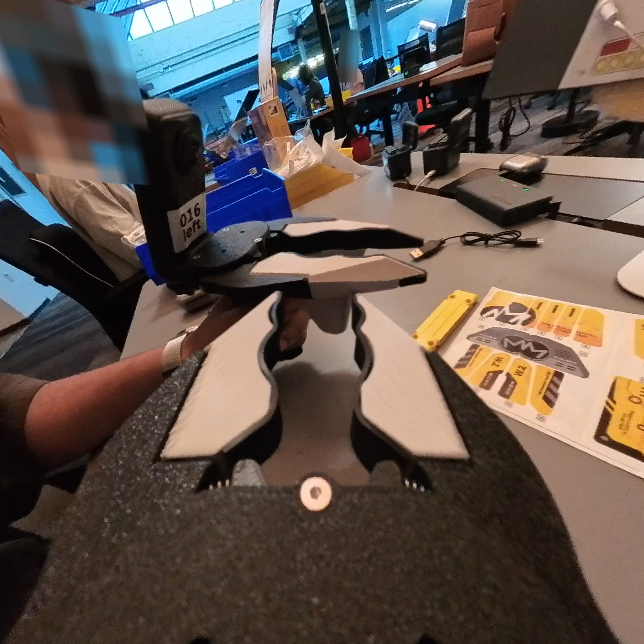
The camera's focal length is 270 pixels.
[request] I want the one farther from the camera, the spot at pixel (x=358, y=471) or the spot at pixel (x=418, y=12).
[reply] spot at pixel (x=418, y=12)
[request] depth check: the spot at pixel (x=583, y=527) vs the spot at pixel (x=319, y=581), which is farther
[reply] spot at pixel (x=583, y=527)
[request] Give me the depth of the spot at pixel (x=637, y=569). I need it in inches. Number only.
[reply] 4.8
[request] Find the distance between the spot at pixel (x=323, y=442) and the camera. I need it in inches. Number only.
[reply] 8.3
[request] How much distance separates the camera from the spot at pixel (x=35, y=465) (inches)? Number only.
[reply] 10.8
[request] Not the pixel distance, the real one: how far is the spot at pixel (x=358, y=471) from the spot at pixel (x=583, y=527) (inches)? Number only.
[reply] 4.7
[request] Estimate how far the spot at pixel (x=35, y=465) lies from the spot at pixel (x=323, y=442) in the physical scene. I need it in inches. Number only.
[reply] 12.0
